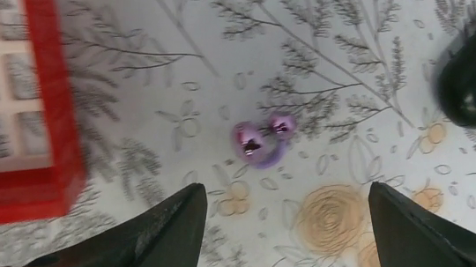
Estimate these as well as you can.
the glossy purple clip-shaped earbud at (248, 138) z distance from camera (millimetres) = 167
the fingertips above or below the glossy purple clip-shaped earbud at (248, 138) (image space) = below
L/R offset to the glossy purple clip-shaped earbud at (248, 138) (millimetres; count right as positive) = -17
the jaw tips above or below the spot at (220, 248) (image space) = above
